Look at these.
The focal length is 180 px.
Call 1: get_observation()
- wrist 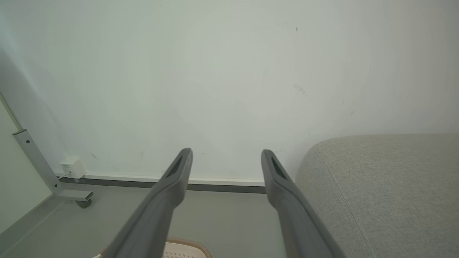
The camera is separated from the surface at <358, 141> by 38.8 centimeters.
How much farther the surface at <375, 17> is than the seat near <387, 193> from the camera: 15.4 centimeters.
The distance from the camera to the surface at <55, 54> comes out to 59.5 centimeters.
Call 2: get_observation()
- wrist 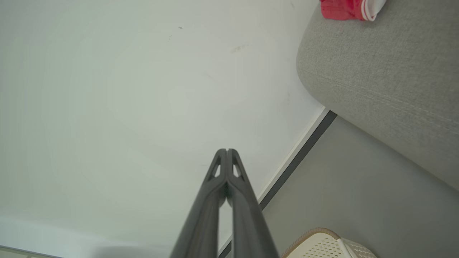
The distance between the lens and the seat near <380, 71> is 18.4 centimeters.
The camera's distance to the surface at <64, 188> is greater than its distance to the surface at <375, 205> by 24.0 centimeters.
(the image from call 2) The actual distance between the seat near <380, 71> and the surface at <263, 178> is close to 60.2 centimeters.
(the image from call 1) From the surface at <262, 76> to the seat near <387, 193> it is 41.3 centimeters.
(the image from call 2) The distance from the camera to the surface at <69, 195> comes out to 68.8 centimeters.
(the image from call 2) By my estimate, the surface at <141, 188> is 70.5 centimeters from the camera.
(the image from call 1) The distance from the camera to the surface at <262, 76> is 52.5 centimeters.
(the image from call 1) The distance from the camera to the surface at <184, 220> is 66.6 centimeters.
